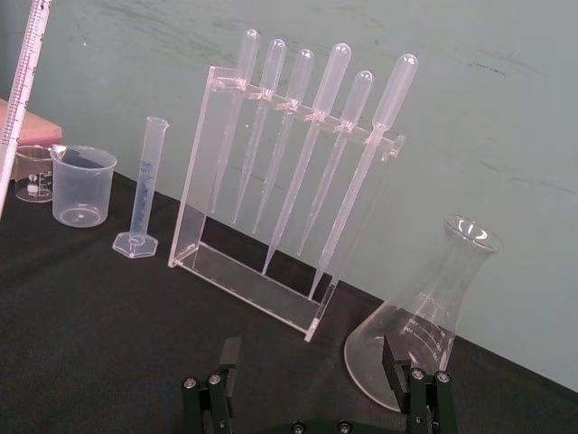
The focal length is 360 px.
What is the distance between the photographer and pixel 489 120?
0.533m

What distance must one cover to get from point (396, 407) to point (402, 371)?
157mm

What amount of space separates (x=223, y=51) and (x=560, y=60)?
1.734 ft

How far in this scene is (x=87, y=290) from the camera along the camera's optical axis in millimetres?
290

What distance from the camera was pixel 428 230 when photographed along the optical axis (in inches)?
24.03

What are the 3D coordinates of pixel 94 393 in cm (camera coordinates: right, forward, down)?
(-12.4, 22.1, 10.7)

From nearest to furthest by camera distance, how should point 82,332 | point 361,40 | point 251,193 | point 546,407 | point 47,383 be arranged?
point 47,383 < point 82,332 < point 546,407 < point 361,40 < point 251,193

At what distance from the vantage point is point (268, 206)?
665 mm

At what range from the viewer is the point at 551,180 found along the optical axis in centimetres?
52.8

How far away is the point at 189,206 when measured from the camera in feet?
1.066

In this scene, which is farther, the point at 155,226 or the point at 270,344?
the point at 155,226

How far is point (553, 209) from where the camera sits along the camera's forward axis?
538 millimetres

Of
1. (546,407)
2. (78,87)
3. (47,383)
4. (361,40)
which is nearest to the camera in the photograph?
(47,383)

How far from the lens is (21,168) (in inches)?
13.75

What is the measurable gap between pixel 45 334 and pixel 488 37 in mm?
623

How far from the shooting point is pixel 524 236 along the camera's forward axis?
563mm

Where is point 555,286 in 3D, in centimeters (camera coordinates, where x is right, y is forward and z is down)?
(42.4, 56.7, 10.2)

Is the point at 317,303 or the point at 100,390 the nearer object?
the point at 100,390

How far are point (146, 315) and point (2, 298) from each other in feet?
0.331

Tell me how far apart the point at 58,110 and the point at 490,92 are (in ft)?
2.962

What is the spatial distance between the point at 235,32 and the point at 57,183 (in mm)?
442

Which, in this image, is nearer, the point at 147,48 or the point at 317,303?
the point at 317,303

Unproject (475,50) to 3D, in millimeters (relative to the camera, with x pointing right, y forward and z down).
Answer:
(266, 513, -251)
